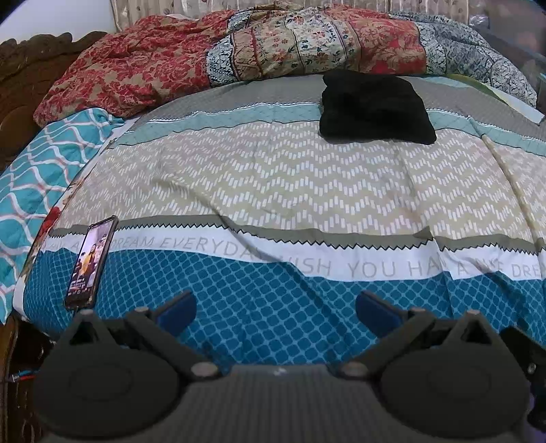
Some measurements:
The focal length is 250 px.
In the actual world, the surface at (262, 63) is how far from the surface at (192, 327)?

644 millimeters

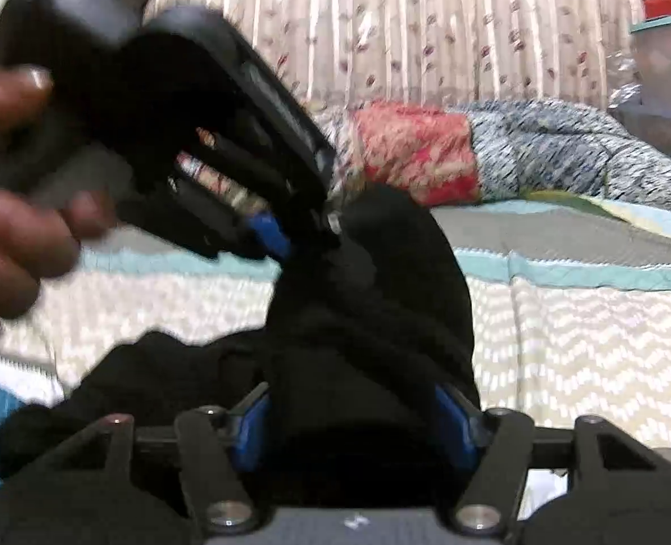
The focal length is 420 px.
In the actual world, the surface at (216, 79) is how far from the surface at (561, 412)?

286 millimeters

